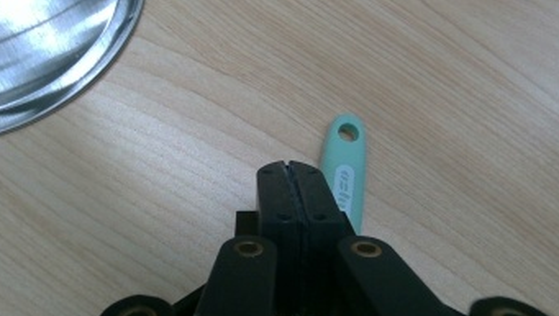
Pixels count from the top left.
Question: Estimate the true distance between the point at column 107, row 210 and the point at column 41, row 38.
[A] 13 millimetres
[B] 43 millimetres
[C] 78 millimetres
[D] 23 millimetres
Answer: [C]

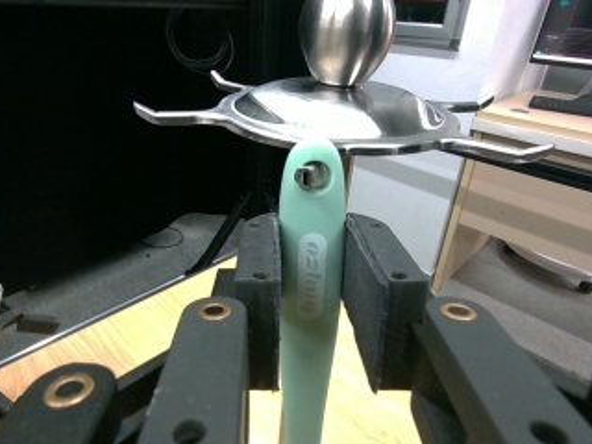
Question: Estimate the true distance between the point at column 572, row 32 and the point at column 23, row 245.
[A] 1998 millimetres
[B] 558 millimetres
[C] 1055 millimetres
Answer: [A]

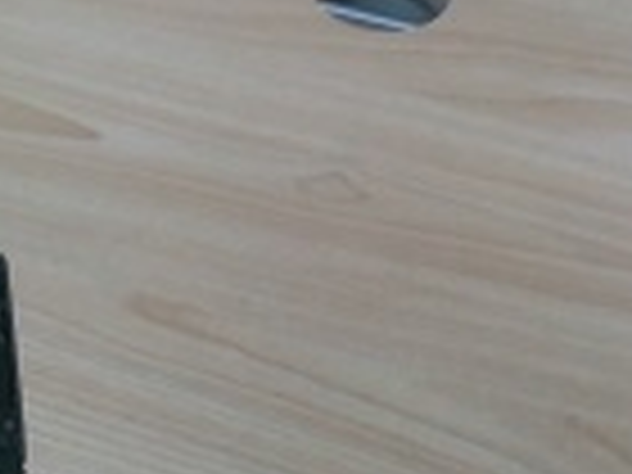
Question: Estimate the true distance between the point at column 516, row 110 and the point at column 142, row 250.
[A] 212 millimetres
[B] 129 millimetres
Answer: [B]

